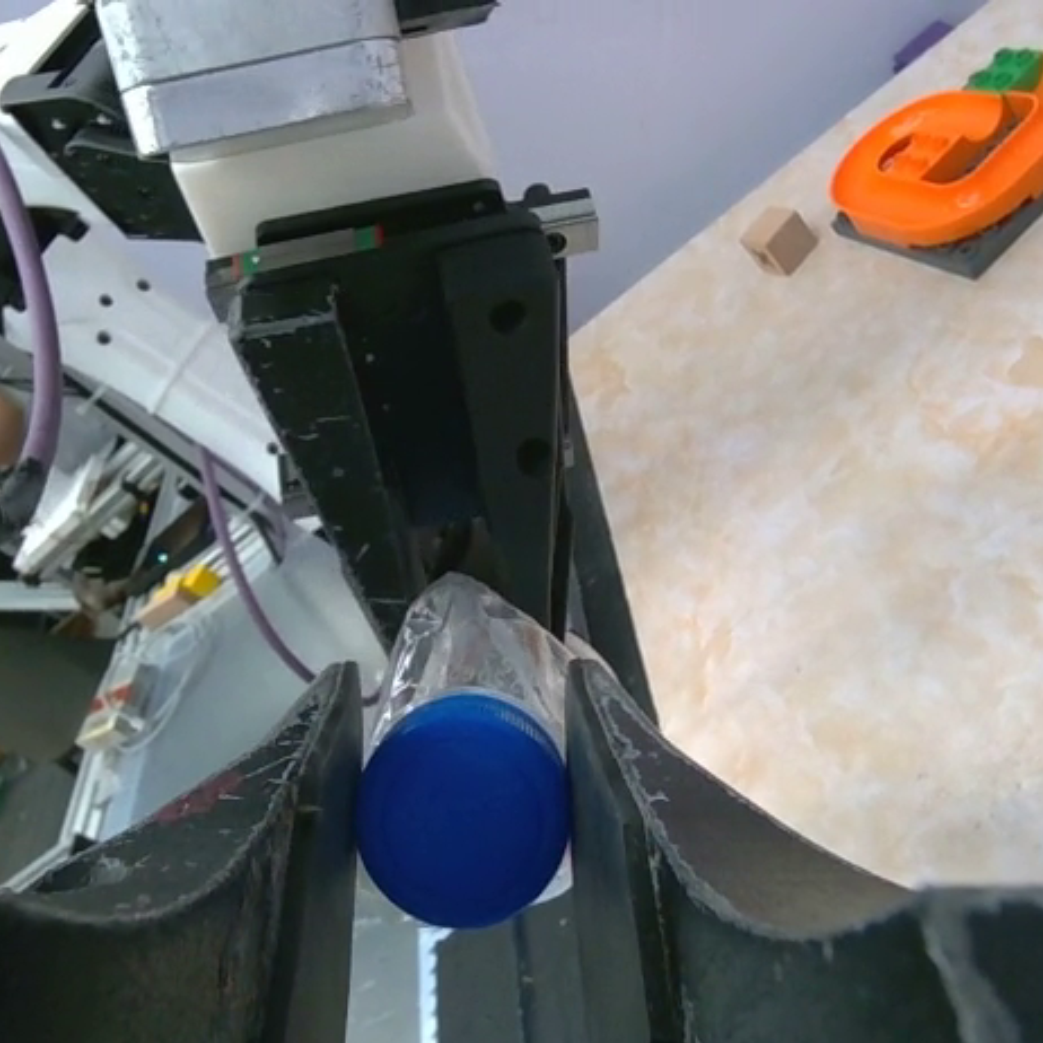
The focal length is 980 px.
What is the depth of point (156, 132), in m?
0.145
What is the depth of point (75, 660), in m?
2.114
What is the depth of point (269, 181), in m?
0.177
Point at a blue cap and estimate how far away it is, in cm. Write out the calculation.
Location: (466, 784)
Edge pixels: (463, 694), (463, 926)
Apparent size = 926 - 694 = 232 px
Real size ≈ 3.0 cm
Depth = focal length × real size / apparent size = 980 × 3.0 / 232 = 12.7 cm
